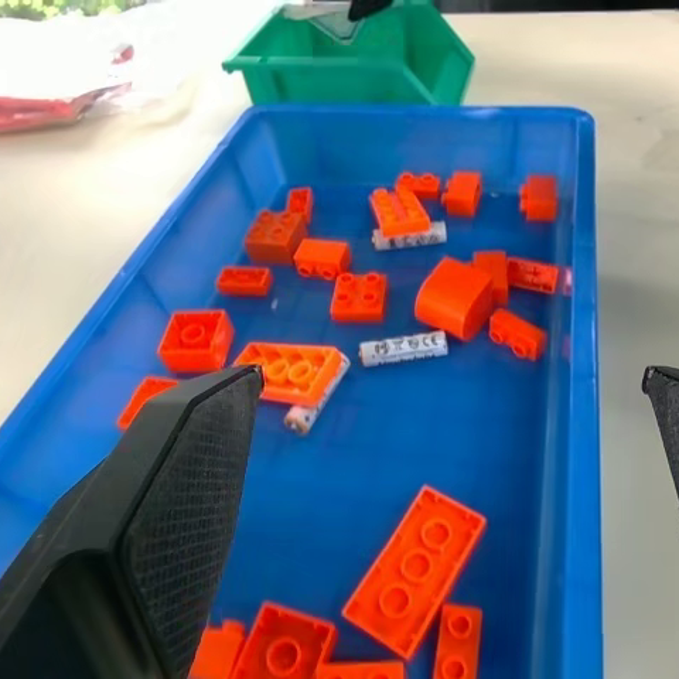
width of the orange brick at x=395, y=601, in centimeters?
Probably around 2.9 cm.
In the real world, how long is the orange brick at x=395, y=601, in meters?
Around 0.057 m, longest side.
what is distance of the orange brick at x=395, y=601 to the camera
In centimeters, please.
About 20.1 cm.
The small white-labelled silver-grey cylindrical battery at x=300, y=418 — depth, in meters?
The depth is 0.255 m.
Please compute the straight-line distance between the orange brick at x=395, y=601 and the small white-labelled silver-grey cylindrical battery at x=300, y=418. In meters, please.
roughly 0.091 m
